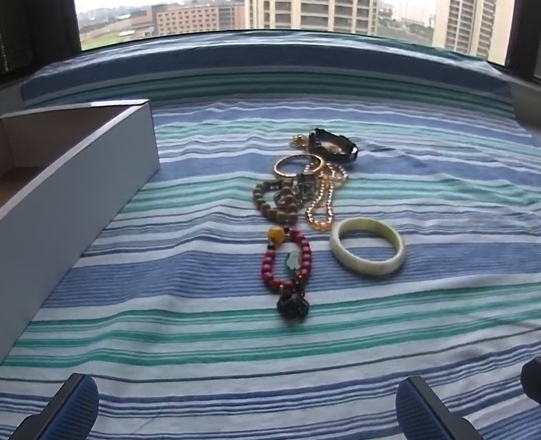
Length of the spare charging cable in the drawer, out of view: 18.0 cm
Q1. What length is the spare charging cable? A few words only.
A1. 18.0 cm

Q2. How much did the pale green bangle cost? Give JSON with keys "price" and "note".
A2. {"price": null, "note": "can't tell the price from a photo"}

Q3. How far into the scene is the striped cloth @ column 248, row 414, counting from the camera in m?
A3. About 0.212 m from the camera.

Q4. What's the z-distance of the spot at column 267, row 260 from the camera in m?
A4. 0.325 m from the camera.

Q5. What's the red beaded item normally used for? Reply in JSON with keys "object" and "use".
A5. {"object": "red beaded bracelet", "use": "worn on the wrist as jewelry"}

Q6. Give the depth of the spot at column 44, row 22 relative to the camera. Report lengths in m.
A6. Around 0.658 m.

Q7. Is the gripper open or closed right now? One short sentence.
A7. The gripper is open.

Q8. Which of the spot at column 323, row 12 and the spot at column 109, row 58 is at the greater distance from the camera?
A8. The spot at column 323, row 12 is more distant.

